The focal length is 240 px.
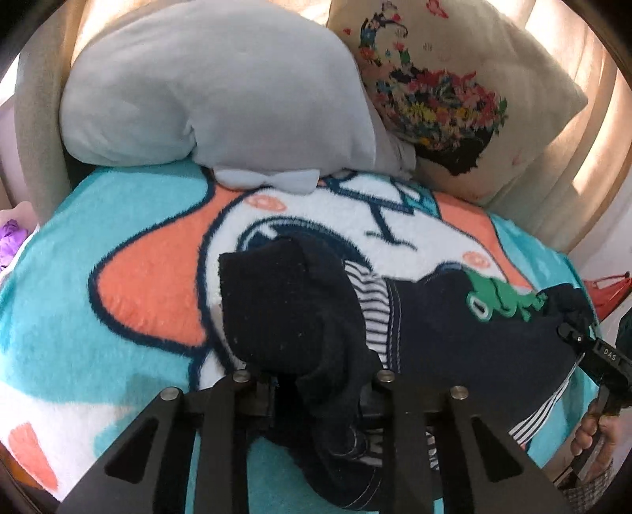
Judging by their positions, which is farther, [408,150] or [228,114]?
[408,150]

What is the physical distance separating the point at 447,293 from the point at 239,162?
220 millimetres

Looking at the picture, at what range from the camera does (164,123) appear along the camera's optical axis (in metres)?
0.164

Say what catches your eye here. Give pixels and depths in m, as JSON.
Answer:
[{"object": "grey pillow", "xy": [221, 91], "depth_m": 0.147}, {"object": "floral cushion", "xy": [446, 95], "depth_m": 0.182}]

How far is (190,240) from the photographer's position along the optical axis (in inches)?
6.38

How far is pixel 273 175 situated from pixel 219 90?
10.0 cm

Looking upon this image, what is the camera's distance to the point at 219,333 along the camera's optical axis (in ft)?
0.414

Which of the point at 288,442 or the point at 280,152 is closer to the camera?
the point at 288,442

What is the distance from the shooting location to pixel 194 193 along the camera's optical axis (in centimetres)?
19.7

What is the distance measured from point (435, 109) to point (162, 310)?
309 mm

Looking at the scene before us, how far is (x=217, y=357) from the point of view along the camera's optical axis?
11.7 cm

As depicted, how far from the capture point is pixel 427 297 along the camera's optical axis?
16.9cm

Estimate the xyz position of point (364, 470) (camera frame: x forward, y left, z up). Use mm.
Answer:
(77, -22, -90)

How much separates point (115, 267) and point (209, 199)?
0.102 metres

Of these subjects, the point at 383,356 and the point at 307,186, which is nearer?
the point at 383,356

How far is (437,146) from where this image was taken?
0.248 metres

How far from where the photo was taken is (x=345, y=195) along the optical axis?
0.249 m

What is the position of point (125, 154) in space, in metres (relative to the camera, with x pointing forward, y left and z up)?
(0.177, 0.197, 0.116)
